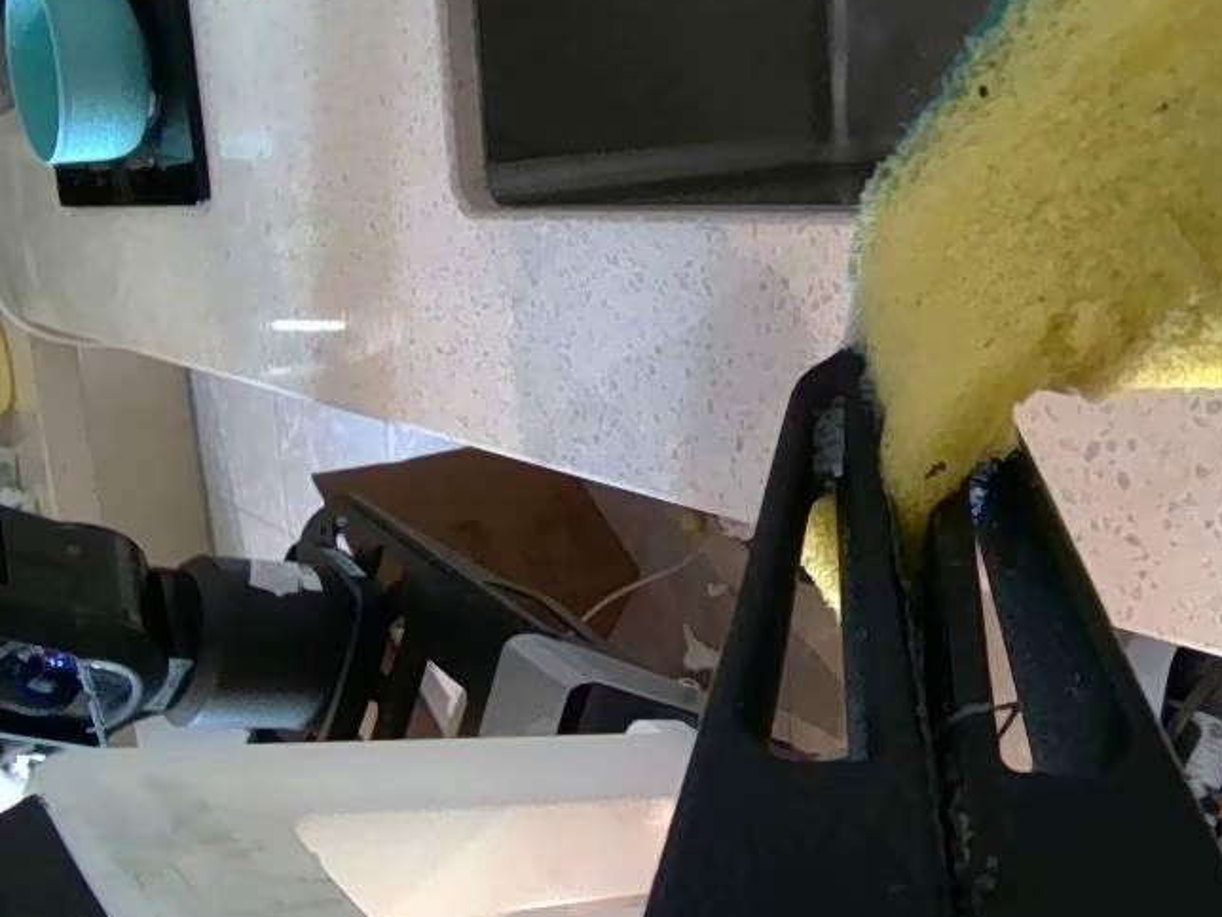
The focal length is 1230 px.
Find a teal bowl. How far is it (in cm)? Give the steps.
Location: (78, 57)
Edge pixels: (9, 69), (147, 56)
Apparent size = sqrt((147 - 9)**2 + (69 - 56)**2) = 139 px
Actual size ~ 8.8 cm
Distance from the camera = focal length * actual size / apparent size = 1230 * 8.8 / 139 = 77.9 cm
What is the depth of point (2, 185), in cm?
109.2
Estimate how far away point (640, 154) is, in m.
0.567
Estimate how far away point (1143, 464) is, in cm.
29.2
